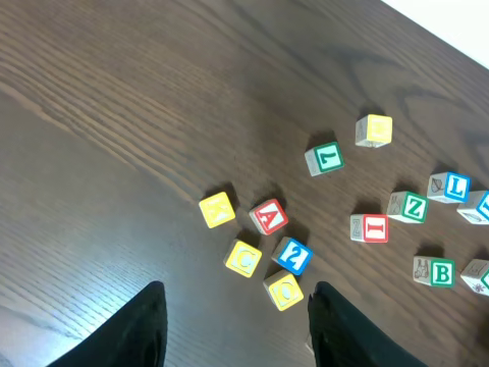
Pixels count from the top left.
**Question:** Which object has the smaller footprint in reality, the yellow cube located at (x=216, y=207) or the block located at (x=481, y=210)?
**Answer:** the yellow cube

**Question:** Could you check if the block located at (x=481, y=210) is to the left or right of the yellow cube located at (x=216, y=207) in this image?
**Answer:** right

